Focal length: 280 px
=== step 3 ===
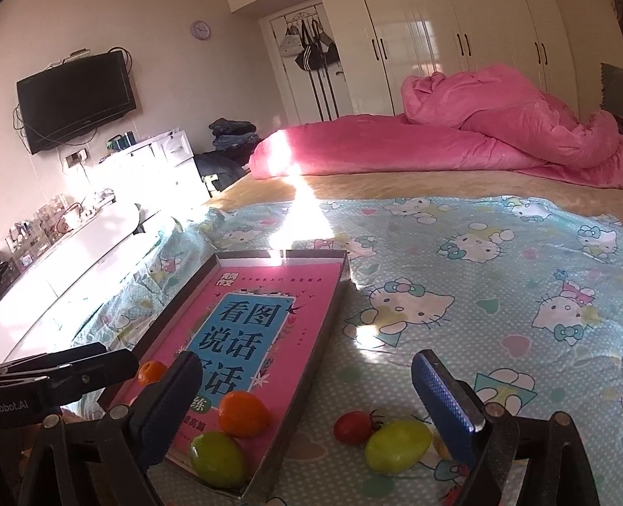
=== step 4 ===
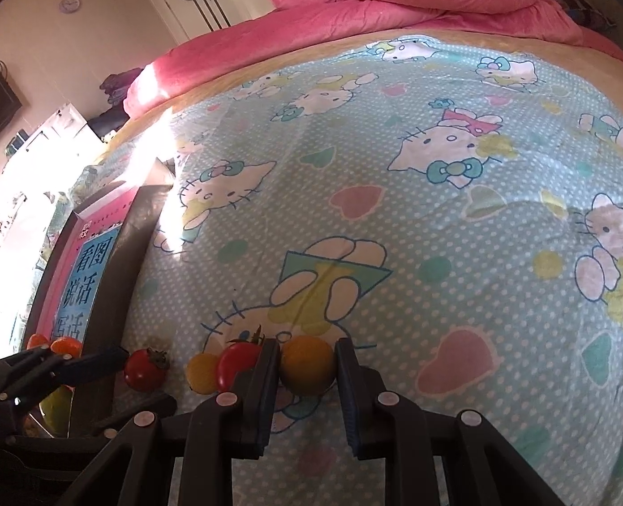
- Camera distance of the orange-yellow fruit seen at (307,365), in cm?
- Roughly 10.3 cm.
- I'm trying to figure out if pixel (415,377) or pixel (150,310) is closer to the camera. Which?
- Pixel (415,377), it seems.
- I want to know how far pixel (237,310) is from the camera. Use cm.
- 16.0 cm.
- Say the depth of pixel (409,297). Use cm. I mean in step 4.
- That's 12.9 cm.
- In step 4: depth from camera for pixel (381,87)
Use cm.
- Depth: 26.3 cm.
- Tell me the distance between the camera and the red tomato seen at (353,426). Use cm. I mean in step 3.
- 17.6 cm, roughly.
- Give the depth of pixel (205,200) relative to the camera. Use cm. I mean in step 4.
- Looks like 23.6 cm.
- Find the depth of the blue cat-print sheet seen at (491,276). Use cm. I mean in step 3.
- I'd say 29.4 cm.
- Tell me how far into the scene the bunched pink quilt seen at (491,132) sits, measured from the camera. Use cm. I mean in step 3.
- 58.7 cm, roughly.
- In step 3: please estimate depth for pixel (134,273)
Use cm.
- Estimated at 52.2 cm.
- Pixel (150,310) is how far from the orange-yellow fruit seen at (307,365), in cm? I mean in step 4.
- Around 14.7 cm.
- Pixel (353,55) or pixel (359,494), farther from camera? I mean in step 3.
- That's pixel (353,55).
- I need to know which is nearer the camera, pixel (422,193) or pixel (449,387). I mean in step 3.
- Pixel (449,387) is closest.
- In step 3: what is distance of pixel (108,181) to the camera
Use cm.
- Pixel (108,181) sits about 113.9 cm away.
